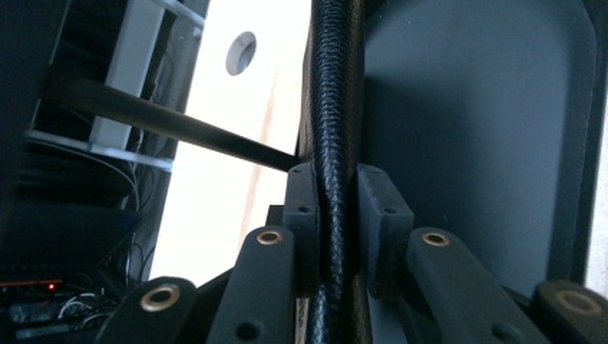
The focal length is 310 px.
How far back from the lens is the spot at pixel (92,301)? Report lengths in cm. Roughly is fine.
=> 142 centimeters
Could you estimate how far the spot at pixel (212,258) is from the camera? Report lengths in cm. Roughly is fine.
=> 30 centimeters
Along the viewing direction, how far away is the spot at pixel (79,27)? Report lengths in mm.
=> 1308 millimeters
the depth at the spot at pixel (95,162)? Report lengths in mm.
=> 1457 millimeters
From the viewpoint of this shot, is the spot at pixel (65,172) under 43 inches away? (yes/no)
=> no
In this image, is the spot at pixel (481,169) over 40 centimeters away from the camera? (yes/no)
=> no
